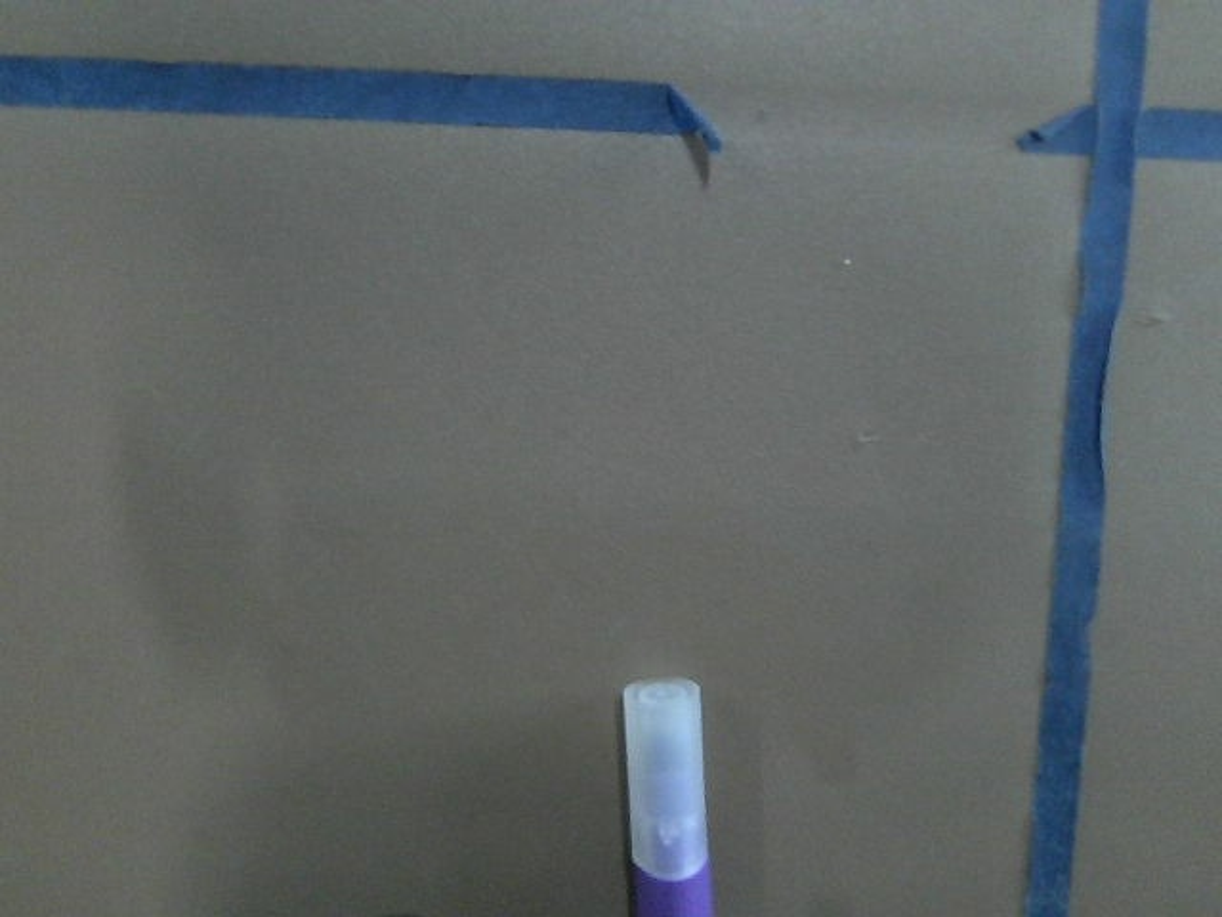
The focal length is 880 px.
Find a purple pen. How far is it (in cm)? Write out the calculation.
Position in the image: (673, 877)
Edges: (628, 801), (702, 796)
Size in pixels = sqrt((702 - 628)^2 + (801 - 796)^2) = 74 px
True size: about 1.5 cm
Distance from the camera = focal length * true size / size in pixels = 880 * 1.5 / 74 = 17.8 cm
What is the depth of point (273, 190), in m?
0.178
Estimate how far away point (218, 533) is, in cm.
18.3
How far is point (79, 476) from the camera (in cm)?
18.2
